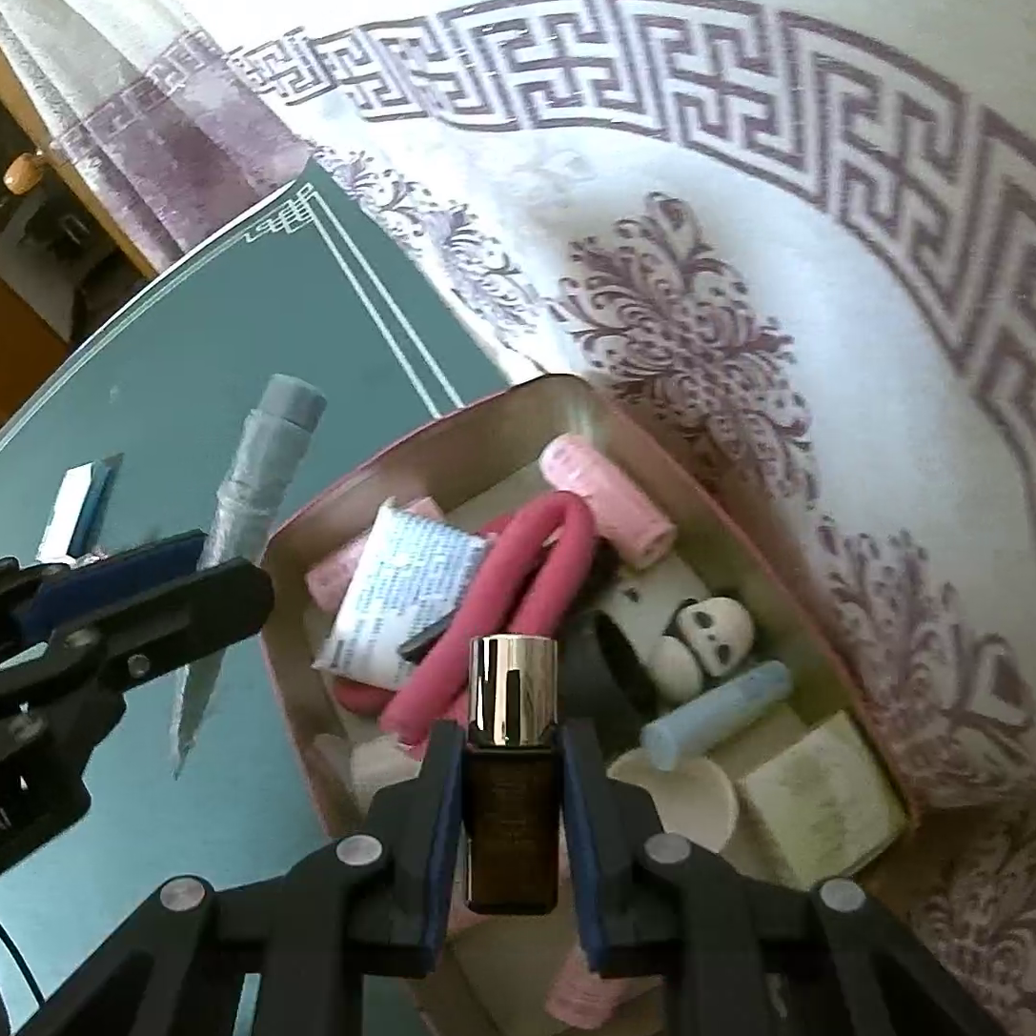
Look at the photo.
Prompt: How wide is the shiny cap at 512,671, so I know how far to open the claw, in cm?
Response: roughly 1.7 cm

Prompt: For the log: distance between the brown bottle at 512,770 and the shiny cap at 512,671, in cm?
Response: roughly 1.9 cm

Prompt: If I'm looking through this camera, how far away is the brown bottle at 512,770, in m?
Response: roughly 0.107 m

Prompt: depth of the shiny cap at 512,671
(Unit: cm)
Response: roughly 11.4 cm

